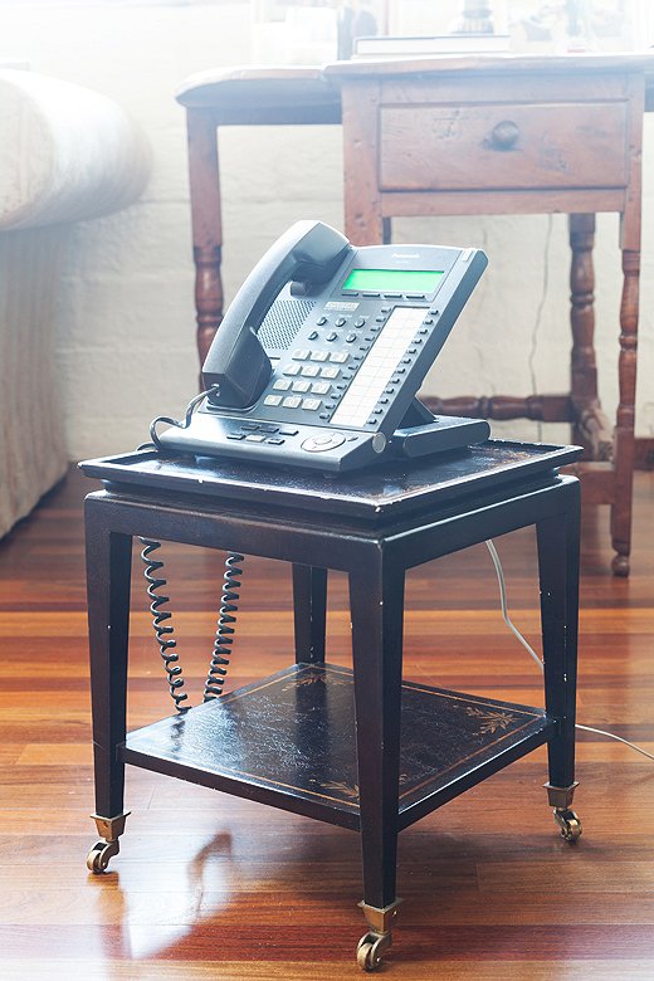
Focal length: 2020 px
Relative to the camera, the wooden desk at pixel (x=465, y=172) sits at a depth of 256 cm.
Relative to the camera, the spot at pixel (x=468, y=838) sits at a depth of 181 cm.
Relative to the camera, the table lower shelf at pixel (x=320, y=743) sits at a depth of 176 cm.
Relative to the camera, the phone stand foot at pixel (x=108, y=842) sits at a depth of 177 cm.
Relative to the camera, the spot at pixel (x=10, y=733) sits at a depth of 206 cm.
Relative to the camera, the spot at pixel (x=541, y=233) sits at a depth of 339 cm.
